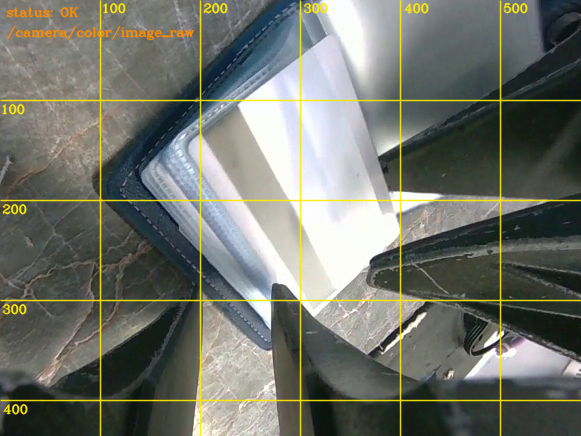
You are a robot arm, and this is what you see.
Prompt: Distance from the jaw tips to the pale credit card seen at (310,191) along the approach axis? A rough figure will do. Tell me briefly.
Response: 2 centimetres from the fingertips.

